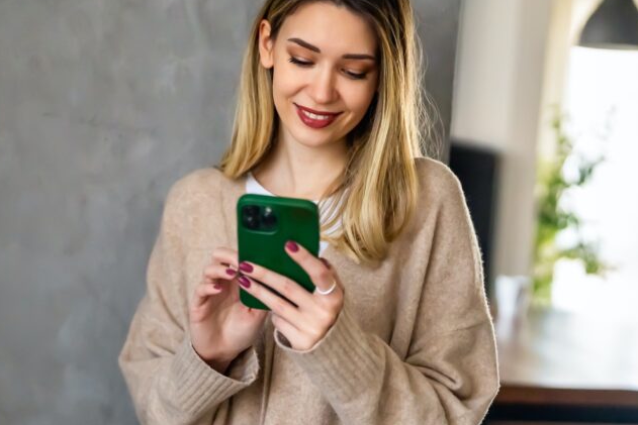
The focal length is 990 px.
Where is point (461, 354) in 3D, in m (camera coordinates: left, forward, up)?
(-0.18, 1.28, -0.18)

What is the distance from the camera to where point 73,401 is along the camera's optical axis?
5.23 feet

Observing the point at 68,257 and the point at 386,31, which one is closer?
the point at 386,31

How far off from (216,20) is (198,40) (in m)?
0.04

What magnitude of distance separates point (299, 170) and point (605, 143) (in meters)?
5.28

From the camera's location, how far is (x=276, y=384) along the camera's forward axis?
1.27 metres

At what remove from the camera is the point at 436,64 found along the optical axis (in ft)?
5.25

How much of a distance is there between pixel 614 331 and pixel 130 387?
1.79 meters

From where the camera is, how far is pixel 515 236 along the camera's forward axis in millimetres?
5687

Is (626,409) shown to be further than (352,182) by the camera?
Yes

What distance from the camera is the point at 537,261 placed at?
5.79 metres

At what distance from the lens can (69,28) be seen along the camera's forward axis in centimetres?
154

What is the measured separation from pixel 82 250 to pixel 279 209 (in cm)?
62

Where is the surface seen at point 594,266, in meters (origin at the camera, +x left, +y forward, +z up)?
(-1.65, 5.93, -0.32)

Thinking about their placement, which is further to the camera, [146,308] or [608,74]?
[608,74]

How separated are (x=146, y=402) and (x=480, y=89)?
4637 mm

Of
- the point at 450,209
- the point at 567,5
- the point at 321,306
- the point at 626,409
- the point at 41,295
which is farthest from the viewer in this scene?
the point at 567,5

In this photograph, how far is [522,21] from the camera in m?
5.25

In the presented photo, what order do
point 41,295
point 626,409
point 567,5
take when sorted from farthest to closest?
point 567,5 > point 626,409 > point 41,295

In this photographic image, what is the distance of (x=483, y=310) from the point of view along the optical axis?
1308 millimetres

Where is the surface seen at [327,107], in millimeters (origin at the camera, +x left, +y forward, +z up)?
(-10, 1219, 128)

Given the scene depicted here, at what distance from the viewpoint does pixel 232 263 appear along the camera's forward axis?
1153 mm

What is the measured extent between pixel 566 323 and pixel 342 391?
205 centimetres
